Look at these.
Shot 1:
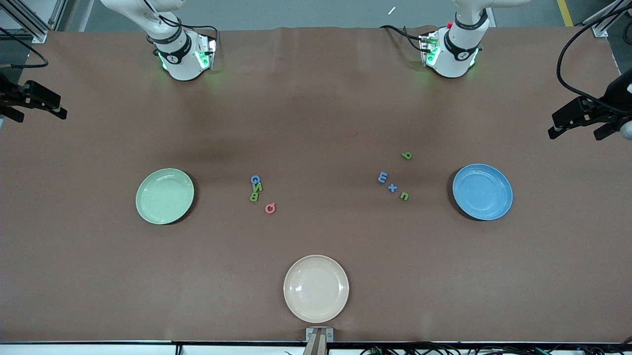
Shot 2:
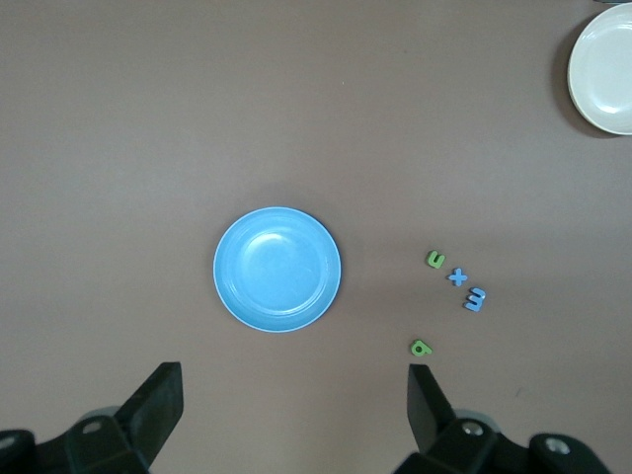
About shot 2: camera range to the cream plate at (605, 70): 0.604 m
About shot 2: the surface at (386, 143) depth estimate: 0.612 m
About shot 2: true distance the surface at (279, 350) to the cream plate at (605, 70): 0.691 m
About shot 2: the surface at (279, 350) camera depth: 0.637 m
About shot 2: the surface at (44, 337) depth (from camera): 0.620 m
